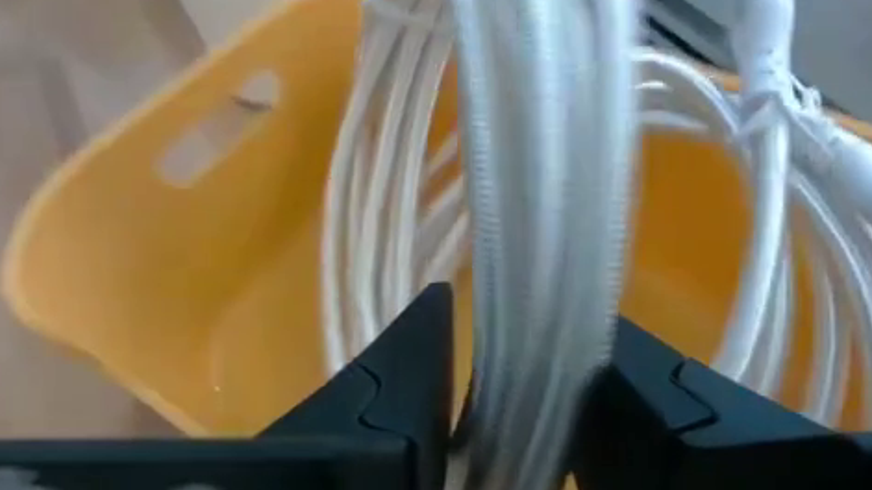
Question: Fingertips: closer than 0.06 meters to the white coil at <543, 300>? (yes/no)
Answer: Yes

